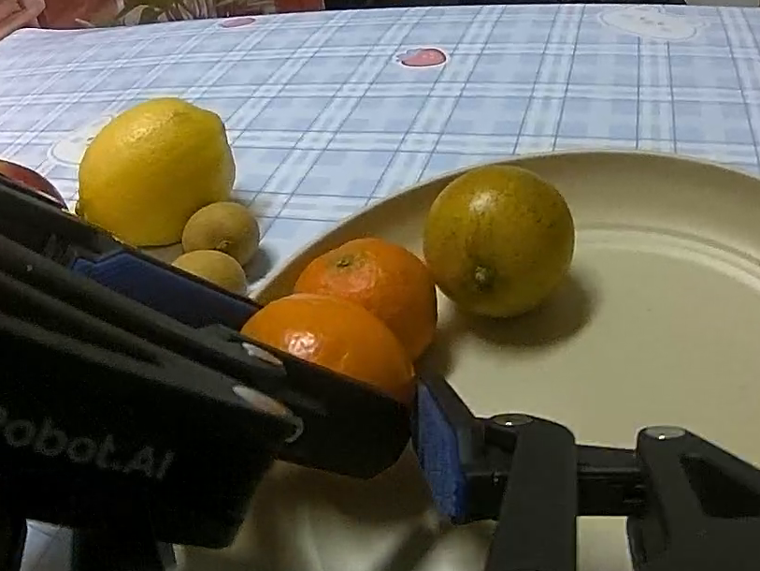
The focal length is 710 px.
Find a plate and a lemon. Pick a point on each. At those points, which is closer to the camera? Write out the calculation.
Plate: pixel (718, 304), depth ≈ 17.6 cm
Lemon: pixel (163, 161), depth ≈ 24.6 cm
Depths: 17.6 < 24.6
Closer to the camera: plate
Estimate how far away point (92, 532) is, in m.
0.069
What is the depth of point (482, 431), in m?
0.103
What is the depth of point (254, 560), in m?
0.146
